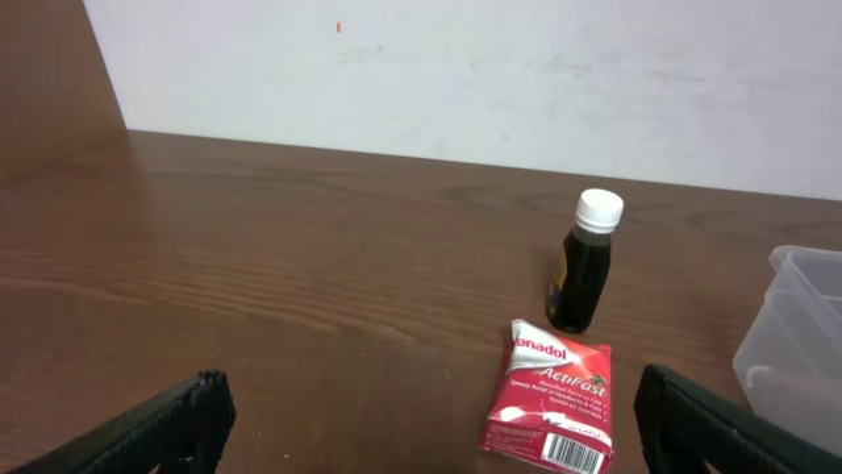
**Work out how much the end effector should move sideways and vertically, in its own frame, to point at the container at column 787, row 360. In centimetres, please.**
Move the gripper 22.0 cm right and 10.6 cm down.

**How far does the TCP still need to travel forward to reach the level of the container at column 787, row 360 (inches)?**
Still 5.0 in.

